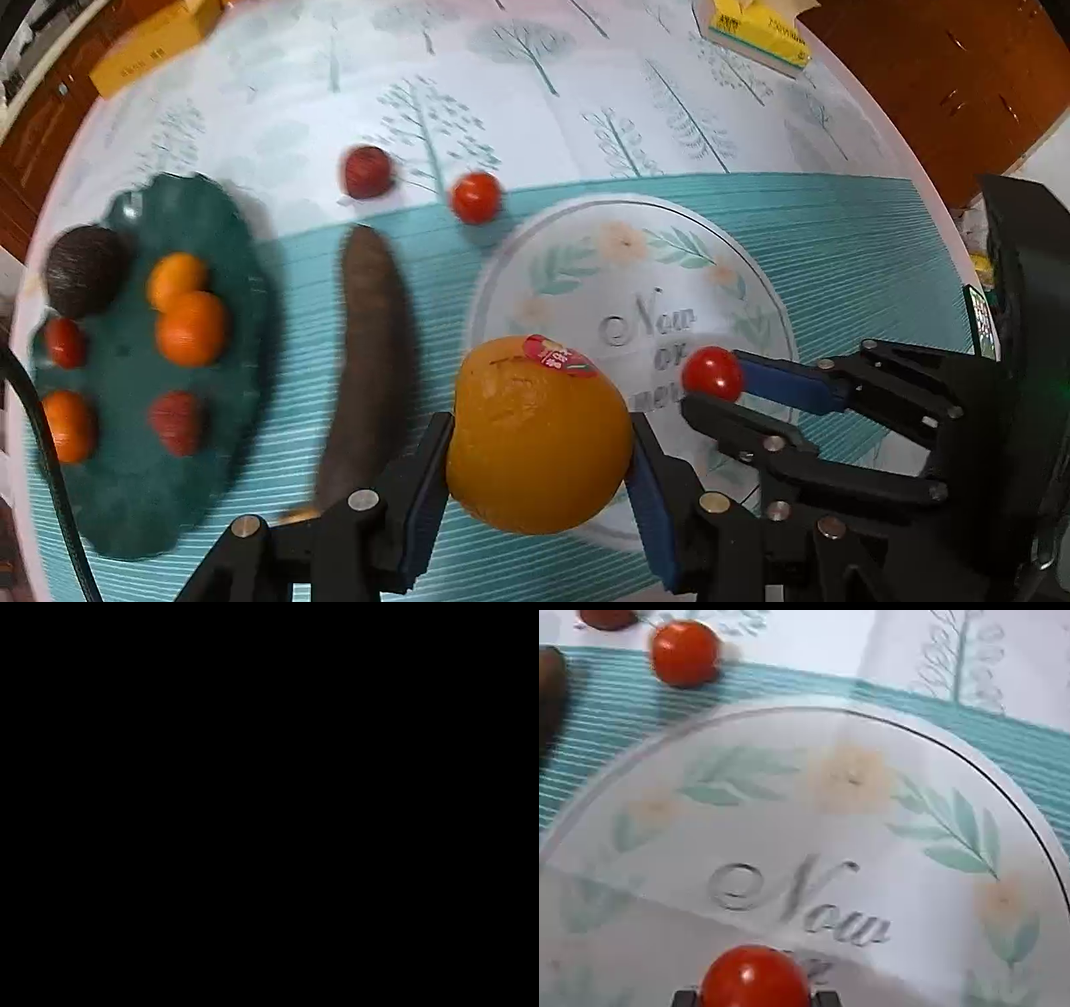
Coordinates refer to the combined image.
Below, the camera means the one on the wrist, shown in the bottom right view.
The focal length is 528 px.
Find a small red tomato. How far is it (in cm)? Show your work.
Location: (754, 1005)
Endpoints: (700, 1005), (810, 1005)
Span in pixels = 810 − 700 = 110 px
True span ≈ 2.4 cm
Distance from the camera = focal length × true span / span in pixels = 528 × 2.4 / 110 = 11.5 cm
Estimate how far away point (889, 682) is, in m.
0.195
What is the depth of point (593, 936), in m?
0.168
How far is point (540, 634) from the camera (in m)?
0.243
